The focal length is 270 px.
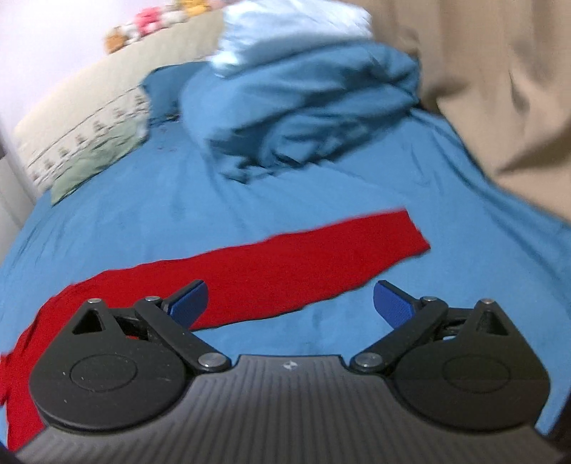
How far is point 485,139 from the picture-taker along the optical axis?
33.9cm

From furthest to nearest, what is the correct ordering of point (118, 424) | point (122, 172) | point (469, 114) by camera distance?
1. point (122, 172)
2. point (469, 114)
3. point (118, 424)

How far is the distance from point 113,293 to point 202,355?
37.0 centimetres

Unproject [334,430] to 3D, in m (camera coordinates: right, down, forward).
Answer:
(0.008, 0.038, 0.038)

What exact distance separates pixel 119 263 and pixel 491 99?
2.368 feet

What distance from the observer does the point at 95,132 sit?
46.93 inches

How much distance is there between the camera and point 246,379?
51 millimetres

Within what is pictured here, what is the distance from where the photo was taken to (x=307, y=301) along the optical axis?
10.40 inches

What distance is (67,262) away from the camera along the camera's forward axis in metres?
0.463

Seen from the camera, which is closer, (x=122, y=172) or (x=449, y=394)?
(x=449, y=394)

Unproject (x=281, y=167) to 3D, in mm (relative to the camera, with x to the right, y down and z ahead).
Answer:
(-13, -97, 442)

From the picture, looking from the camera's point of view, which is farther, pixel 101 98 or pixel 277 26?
pixel 101 98

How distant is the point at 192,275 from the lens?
32.9cm

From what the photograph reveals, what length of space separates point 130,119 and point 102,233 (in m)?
0.923

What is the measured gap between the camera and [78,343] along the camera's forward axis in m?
0.050

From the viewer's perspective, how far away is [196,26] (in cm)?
119.1

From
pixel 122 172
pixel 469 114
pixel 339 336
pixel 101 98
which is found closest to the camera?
pixel 339 336

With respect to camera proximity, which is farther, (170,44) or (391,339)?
(170,44)

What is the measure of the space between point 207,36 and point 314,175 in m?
1.425

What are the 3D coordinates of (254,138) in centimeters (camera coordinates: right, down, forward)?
(-5.7, -14.7, 43.2)

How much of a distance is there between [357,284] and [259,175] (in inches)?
10.29

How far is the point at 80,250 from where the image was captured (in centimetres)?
48.4

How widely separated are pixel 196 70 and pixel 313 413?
152.3 cm
